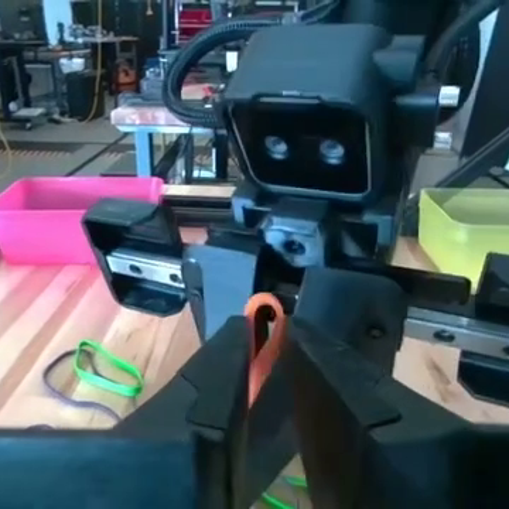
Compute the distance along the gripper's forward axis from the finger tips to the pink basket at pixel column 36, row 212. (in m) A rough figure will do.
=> Around 0.37 meters
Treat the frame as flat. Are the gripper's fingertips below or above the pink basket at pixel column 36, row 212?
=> Below
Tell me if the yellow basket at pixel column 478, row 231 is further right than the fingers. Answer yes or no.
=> Yes
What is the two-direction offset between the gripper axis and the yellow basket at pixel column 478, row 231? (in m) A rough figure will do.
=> 0.24 meters right, 0.08 meters down
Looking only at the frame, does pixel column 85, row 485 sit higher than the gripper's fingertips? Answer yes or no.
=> No
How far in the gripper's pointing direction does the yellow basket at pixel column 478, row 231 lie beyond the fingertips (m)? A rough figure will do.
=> Around 0.34 meters
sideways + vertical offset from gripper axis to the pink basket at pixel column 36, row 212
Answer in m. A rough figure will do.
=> 0.21 meters left, 0.06 meters down
